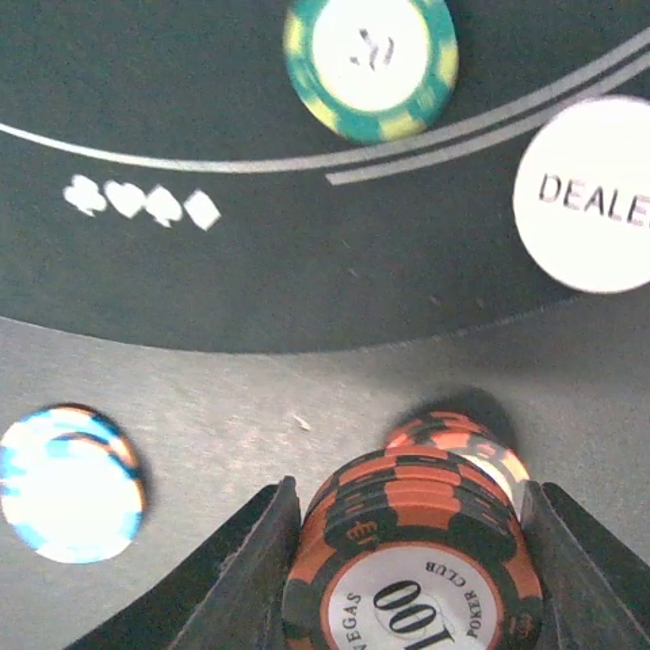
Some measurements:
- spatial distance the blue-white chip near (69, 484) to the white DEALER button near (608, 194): 170 millimeters
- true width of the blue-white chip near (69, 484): 43 millimeters
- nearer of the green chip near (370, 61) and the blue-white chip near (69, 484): the green chip
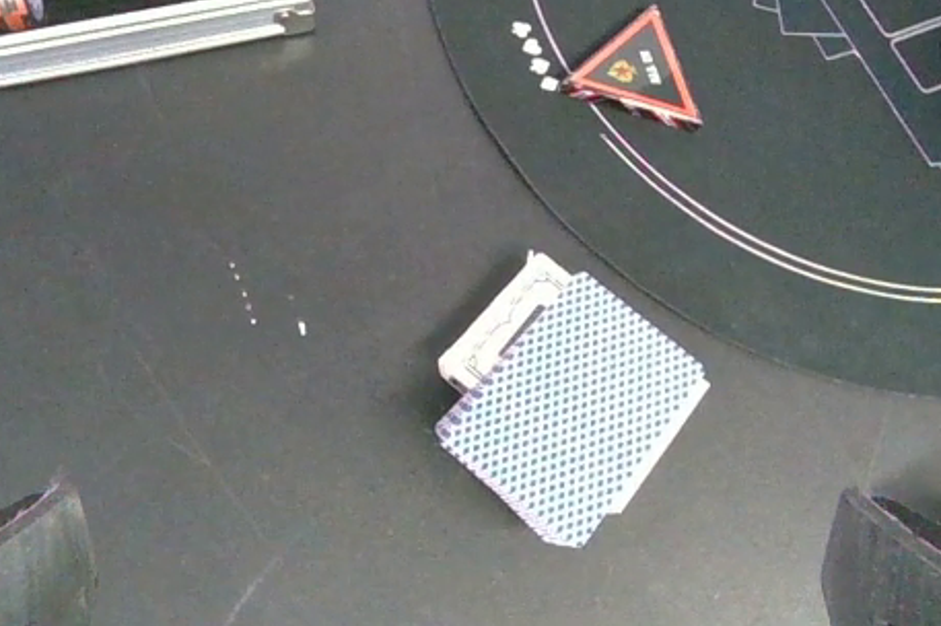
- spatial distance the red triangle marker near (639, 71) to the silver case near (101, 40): 245 millimeters
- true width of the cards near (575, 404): 89 millimeters
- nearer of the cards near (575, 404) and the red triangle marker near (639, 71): the cards
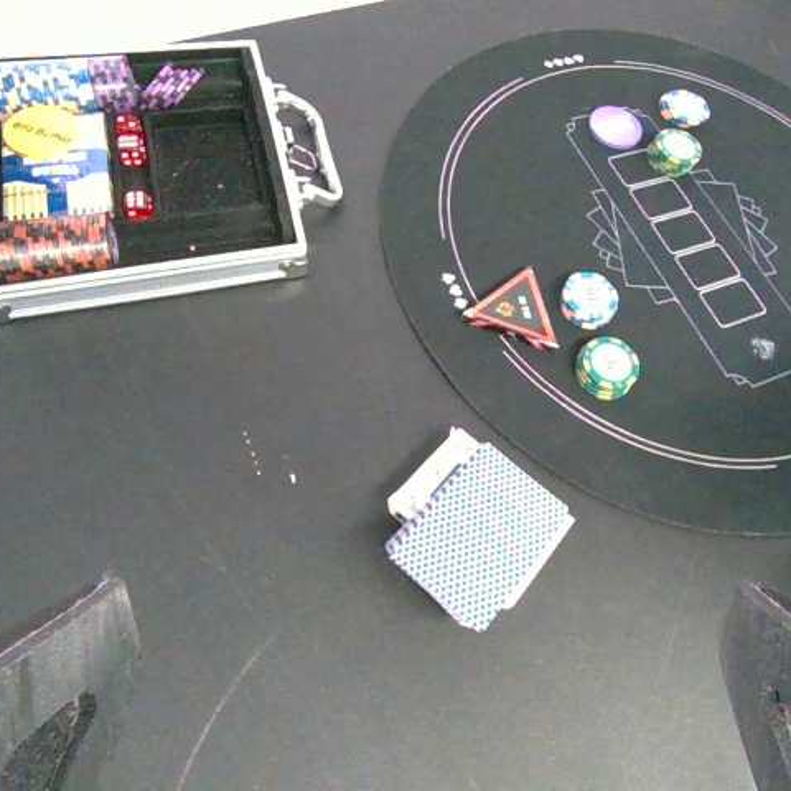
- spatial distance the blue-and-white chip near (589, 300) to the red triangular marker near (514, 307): 54 millimeters
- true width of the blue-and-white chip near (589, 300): 42 millimeters
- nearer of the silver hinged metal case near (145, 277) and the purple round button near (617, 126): the silver hinged metal case
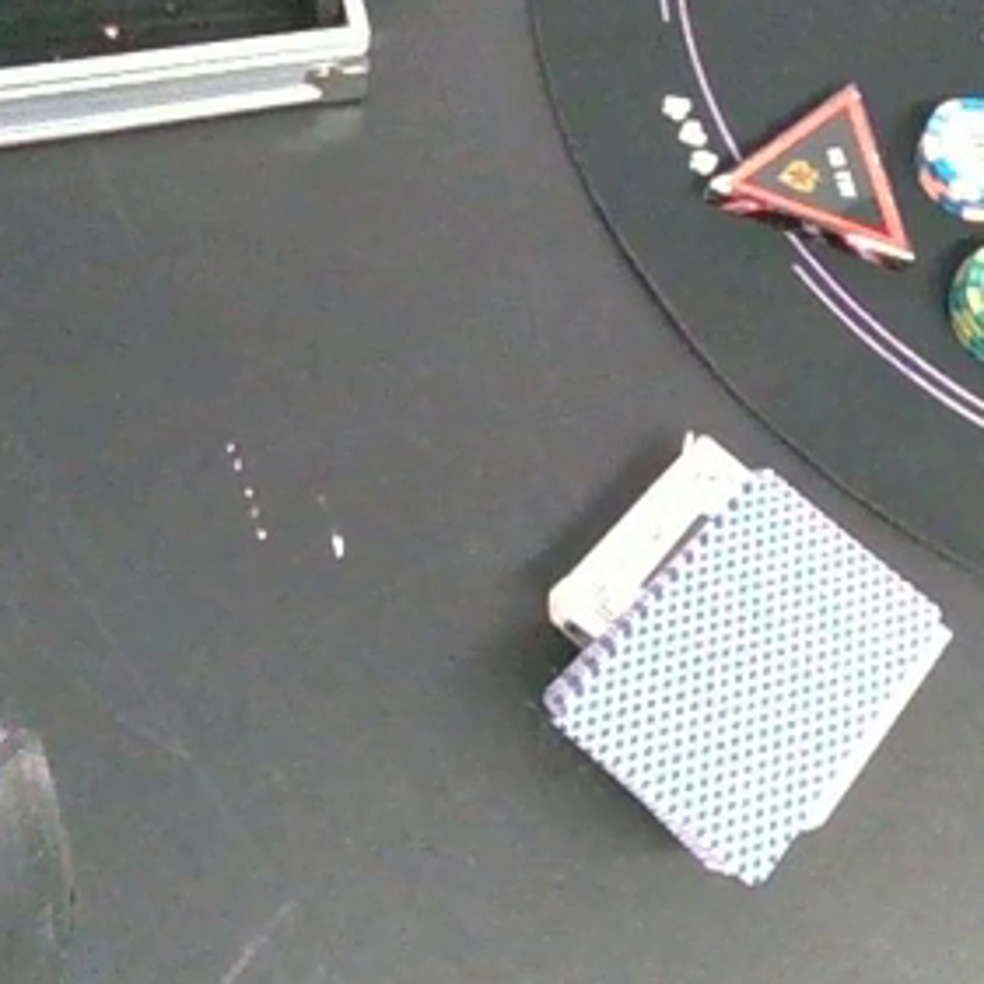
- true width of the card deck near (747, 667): 89 millimeters
